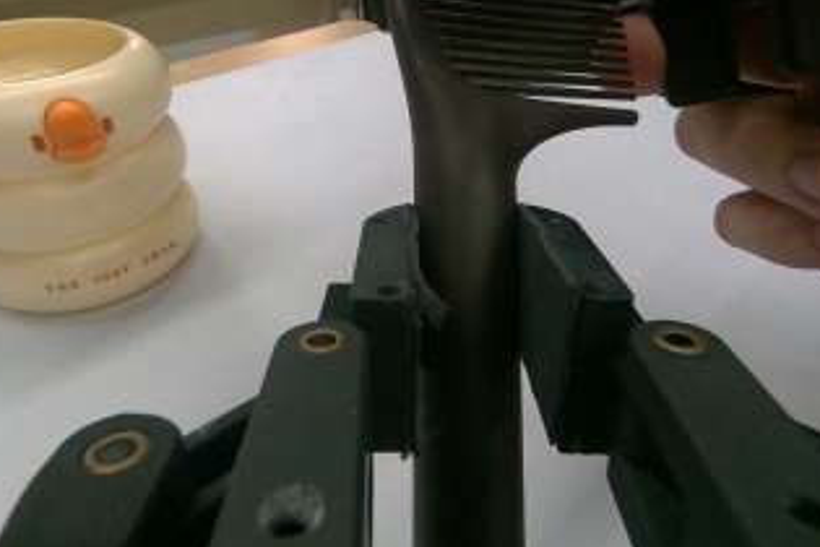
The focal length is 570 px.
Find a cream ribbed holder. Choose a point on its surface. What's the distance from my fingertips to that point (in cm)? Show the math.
Where the fingertips would meet: at (459, 258), depth ~ 11.2 cm
Cream ribbed holder: at (19, 102), depth ~ 18.6 cm
Ahead = object depth - fingertip depth = 18.6 - 11.2 = 7.4 cm
Right of the fingertips ~ -13.9 cm
Down from the fingertips ~ -5.0 cm
Straight-line distance = sqrt(ahead**2 + right**2 + down**2) = sqrt(7.4**2 + (-13.9)**2 + (-5.0)**2) = 16.5 cm
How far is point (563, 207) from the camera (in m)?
0.32
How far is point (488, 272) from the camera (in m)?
0.09
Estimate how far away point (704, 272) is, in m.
0.28
